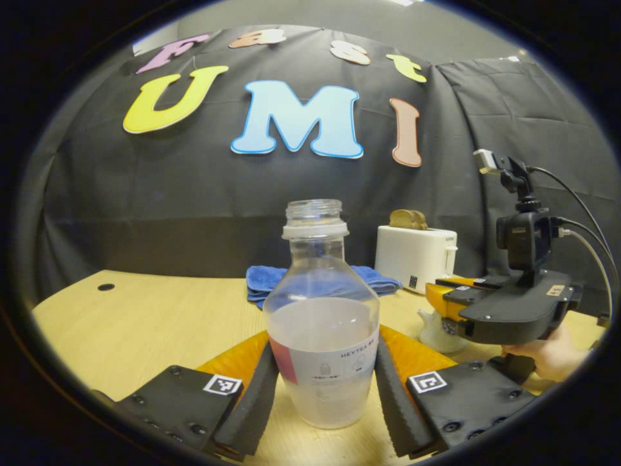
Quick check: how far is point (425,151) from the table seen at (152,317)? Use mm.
966 mm

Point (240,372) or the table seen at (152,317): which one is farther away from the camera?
the table seen at (152,317)

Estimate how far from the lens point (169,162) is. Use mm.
468 mm

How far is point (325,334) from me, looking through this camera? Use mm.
83 mm

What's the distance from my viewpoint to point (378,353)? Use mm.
96 mm

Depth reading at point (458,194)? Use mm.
669 mm

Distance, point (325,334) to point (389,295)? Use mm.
438 mm

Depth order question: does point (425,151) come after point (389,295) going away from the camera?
yes

